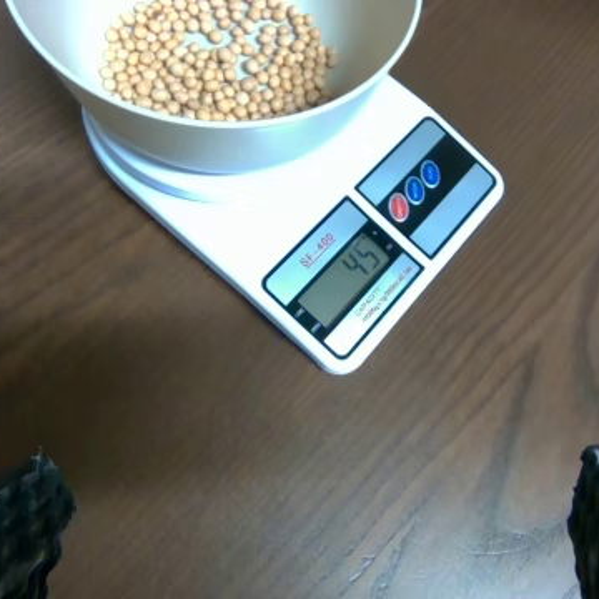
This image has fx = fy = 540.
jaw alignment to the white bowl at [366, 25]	Right by 1 inch and up by 3 inches
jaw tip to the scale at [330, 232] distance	8 inches
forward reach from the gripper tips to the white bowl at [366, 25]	9 inches
